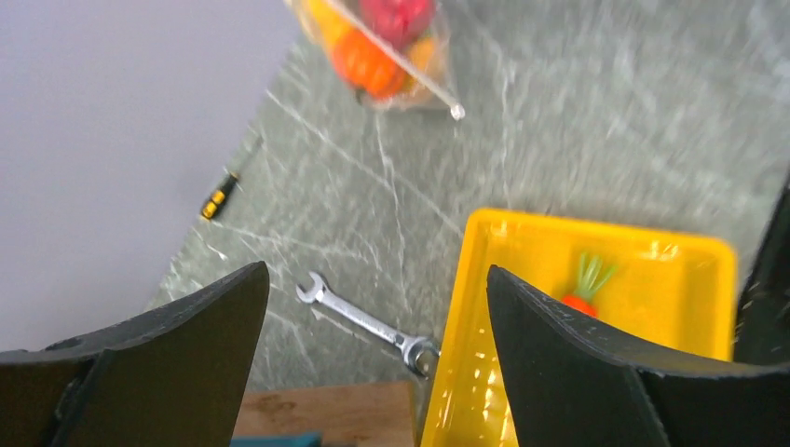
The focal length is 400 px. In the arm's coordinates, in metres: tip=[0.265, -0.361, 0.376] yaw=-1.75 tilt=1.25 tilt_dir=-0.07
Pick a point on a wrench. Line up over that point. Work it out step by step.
Wrench: at (368, 321)
Spot straight below the gripper: (482, 340)
Gap right in the image ≈ -0.142 m
Gap up in the image ≈ 0.025 m
Image right, in the arm's axes = (cos(yaw), sin(yaw)) = (cos(-1.75), sin(-1.75)) = (-0.178, -0.984)
Image up, in the arm's axes = (-sin(yaw), cos(yaw)) = (0.984, -0.178)
Move = gap right × image right + gap up × image up = -0.142 × (-0.178, -0.984) + 0.025 × (0.984, -0.178) = (0.050, 0.135) m
Goal = tip + move = (0.265, -0.361) + (0.050, 0.135) = (0.315, -0.226) m
Distance to move = √(0.050² + 0.135²) = 0.144 m
Lined up before moving (within 0.02 m)? 0.144 ≥ 0.02, so no
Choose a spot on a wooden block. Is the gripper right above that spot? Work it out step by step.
Wooden block: at (327, 413)
Spot straight below the gripper: (482, 340)
Gap right in the image ≈ -0.191 m
Gap up in the image ≈ -0.084 m
Image right, in the arm's axes = (cos(yaw), sin(yaw)) = (cos(-1.75), sin(-1.75)) = (-0.178, -0.984)
Image up, in the arm's axes = (-sin(yaw), cos(yaw)) = (0.984, -0.178)
Move = gap right × image right + gap up × image up = -0.191 × (-0.178, -0.984) + (-0.084) × (0.984, -0.178) = (-0.049, 0.203) m
Goal = tip + move = (0.265, -0.361) + (-0.049, 0.203) = (0.216, -0.158) m
Distance to move = √((-0.049)² + 0.203²) = 0.209 m
Lined up (within 0.02 m)? 0.209 ≥ 0.02, so no
